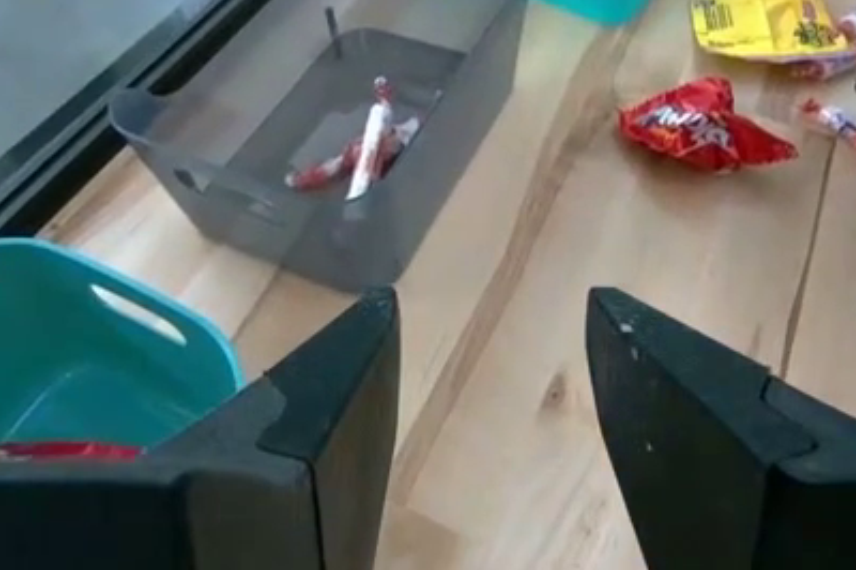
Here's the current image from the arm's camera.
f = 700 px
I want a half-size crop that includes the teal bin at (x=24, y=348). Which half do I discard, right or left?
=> right
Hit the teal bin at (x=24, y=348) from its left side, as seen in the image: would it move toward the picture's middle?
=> yes
